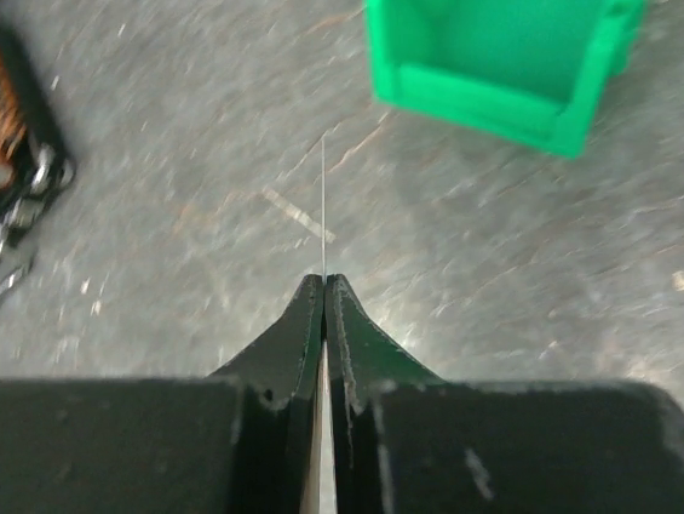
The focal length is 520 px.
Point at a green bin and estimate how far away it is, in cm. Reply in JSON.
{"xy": [505, 16], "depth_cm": 30.7}
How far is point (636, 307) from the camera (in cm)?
27.1
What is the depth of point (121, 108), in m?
0.459
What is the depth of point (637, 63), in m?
0.277
